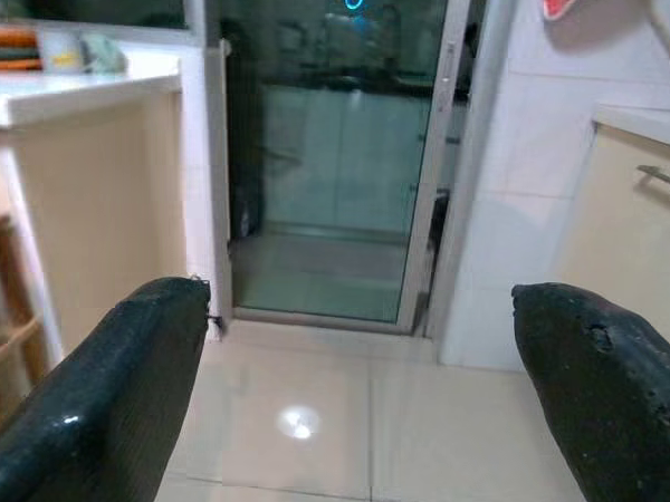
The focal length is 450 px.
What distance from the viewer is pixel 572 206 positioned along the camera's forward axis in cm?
108.7

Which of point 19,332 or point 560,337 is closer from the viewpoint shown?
point 560,337

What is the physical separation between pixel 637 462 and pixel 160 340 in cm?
7.4

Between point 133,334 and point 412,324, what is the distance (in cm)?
140.7

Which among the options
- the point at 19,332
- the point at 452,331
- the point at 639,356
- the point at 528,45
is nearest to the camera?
the point at 639,356

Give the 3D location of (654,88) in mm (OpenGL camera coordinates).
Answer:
(679, 345, -966)

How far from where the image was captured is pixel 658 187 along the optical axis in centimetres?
82.9

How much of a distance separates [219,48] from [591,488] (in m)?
1.179

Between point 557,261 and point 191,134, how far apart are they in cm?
95.1

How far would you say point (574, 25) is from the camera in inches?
36.85

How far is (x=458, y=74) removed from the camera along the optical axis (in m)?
1.146

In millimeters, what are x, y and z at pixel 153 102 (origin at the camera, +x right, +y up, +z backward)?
(-371, 304, -912)

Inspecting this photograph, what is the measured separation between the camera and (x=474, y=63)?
110.2cm

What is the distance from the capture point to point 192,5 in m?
0.999

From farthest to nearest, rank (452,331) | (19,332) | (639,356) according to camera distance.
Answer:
(452,331), (19,332), (639,356)

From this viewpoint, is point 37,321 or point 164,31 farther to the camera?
point 164,31

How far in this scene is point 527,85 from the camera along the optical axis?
995 millimetres

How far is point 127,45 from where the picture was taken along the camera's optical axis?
984mm

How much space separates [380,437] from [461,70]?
92.5 centimetres

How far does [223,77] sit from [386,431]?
3.118ft

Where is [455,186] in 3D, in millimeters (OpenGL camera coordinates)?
(321, 173, -1221)

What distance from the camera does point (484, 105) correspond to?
1.102 m

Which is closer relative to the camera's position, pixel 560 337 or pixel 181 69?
pixel 560 337
